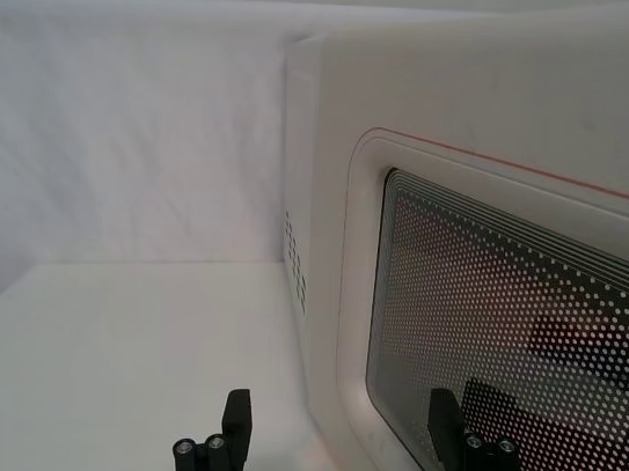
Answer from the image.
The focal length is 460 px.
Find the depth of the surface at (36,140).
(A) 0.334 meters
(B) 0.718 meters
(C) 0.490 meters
(C)
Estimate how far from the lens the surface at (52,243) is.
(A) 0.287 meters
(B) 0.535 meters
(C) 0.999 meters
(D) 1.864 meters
(B)
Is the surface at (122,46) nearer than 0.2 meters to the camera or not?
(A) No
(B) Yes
(A)
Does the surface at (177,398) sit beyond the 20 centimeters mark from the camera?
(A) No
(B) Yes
(B)
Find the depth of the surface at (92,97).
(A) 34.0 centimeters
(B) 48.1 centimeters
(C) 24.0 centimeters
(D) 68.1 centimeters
(B)
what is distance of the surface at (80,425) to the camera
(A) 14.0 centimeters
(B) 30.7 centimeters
(B)
